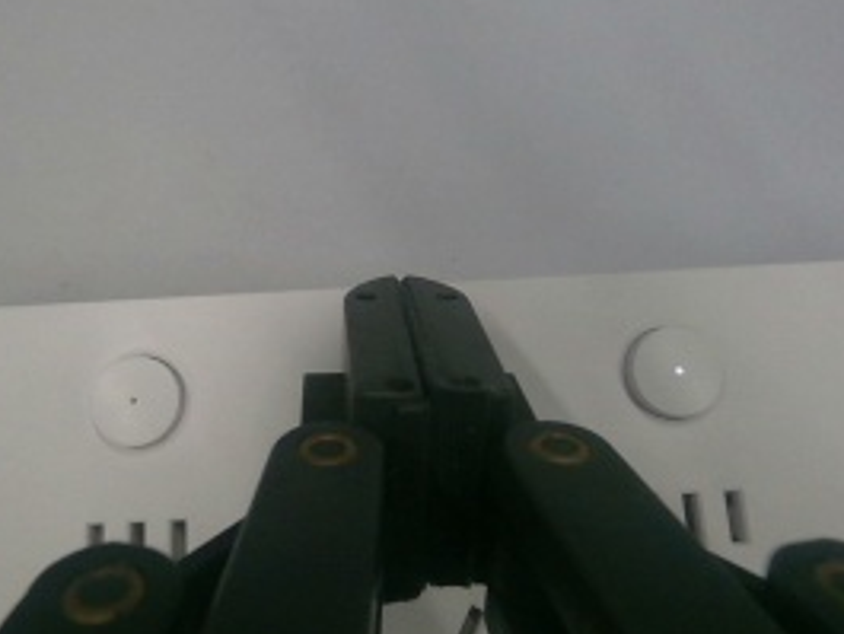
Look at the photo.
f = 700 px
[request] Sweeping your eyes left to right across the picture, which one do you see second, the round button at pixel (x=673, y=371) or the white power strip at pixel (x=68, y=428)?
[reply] The round button.
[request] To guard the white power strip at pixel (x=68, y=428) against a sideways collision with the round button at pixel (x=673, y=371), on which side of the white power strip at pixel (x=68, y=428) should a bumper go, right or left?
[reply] Right.
